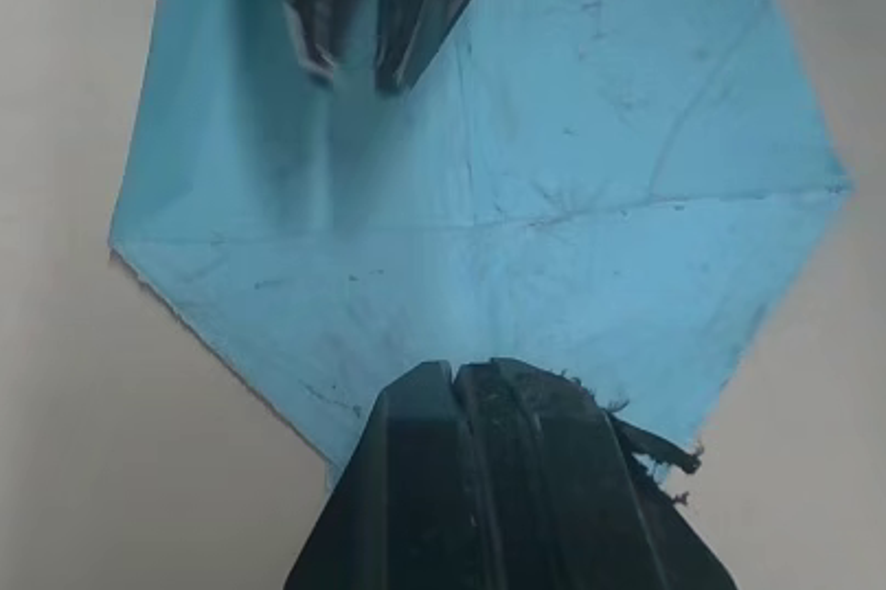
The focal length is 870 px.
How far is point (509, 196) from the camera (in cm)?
11.1
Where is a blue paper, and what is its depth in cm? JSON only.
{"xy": [606, 178], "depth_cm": 11.5}
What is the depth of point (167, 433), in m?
0.11
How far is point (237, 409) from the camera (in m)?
0.11
